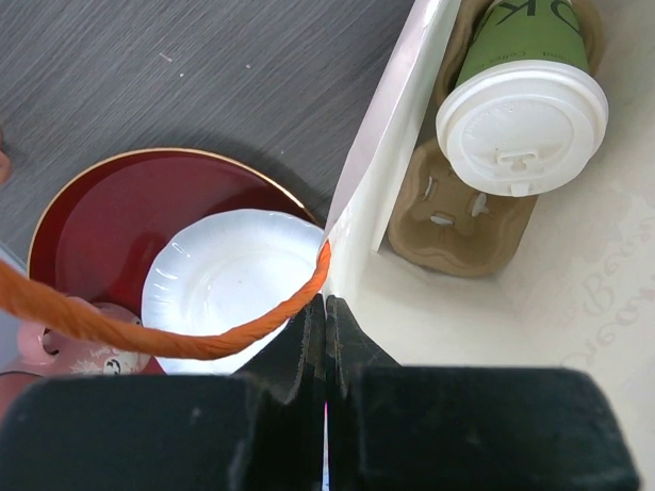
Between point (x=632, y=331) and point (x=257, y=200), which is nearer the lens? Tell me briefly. The closer one is point (x=632, y=331).
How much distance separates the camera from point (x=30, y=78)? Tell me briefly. 35.0 centimetres.
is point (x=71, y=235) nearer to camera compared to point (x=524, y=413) No
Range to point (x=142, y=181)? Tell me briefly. 37.0 centimetres, roughly.
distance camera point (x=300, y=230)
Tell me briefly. 34.0 centimetres or so.
